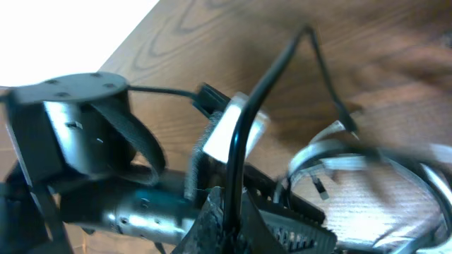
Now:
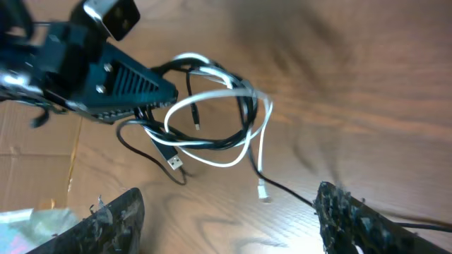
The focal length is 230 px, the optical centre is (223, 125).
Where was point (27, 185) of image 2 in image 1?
out of view
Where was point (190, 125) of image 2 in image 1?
hidden
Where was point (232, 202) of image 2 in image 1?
hidden
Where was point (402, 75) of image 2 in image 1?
[332, 53]
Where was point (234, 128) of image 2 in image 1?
hidden
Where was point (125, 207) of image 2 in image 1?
on the gripper
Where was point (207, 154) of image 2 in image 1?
hidden
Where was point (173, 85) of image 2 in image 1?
moved
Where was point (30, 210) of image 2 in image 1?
out of view
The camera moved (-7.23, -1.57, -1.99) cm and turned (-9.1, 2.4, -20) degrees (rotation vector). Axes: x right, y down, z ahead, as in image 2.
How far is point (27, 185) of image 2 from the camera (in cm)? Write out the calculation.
Same point in image 1: out of view, so can't triangulate
Estimated depth: about 82.3 cm
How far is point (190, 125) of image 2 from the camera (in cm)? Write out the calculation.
Same point in image 1: hidden, so can't triangulate
Estimated depth: about 49.3 cm
